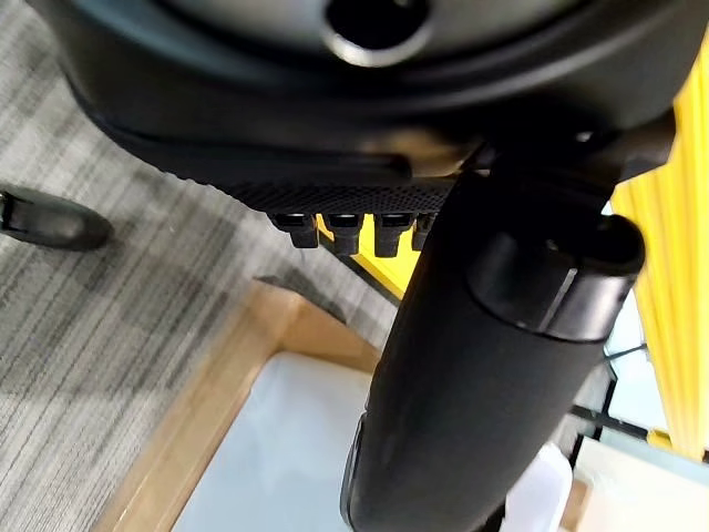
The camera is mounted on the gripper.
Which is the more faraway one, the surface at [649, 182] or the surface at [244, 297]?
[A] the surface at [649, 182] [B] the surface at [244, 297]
B
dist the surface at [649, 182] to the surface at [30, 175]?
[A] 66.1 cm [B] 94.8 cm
A
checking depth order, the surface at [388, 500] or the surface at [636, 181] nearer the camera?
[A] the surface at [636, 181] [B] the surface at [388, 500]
B
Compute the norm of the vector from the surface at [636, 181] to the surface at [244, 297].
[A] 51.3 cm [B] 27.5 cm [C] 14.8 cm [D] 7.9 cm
A
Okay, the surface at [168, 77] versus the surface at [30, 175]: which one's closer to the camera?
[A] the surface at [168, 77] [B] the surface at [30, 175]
A
